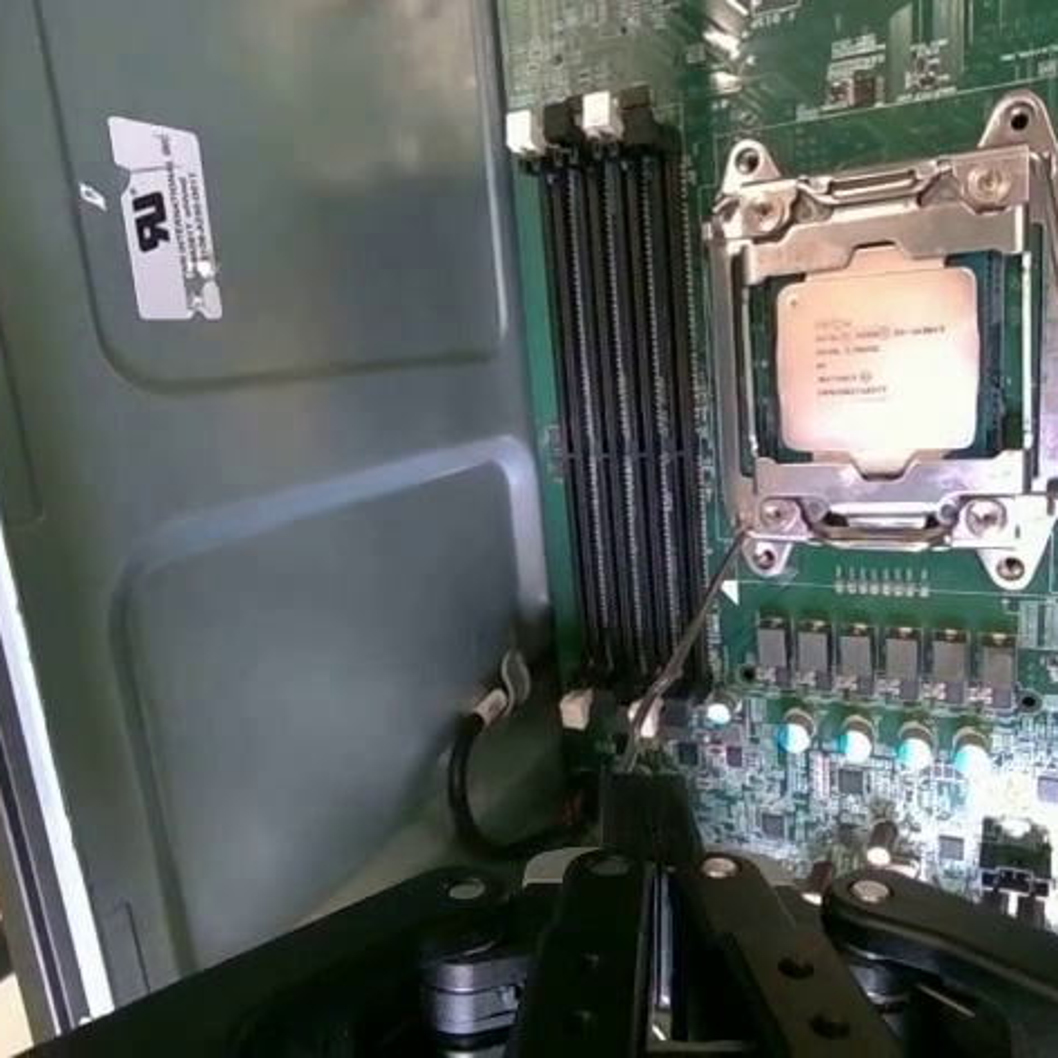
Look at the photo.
<question>The white sticker at x=164, y=200 and the green motherboard at x=922, y=700: distance, in mm?</question>
<answer>About 192mm, straight-line.</answer>
<question>Compare the depth of the white sticker at x=164, y=200 and the green motherboard at x=922, y=700. Which is farther?</question>
<answer>That would be the green motherboard.</answer>
<question>The white sticker at x=164, y=200 — how long is it, in mm?</question>
<answer>I'd guess 31mm.</answer>
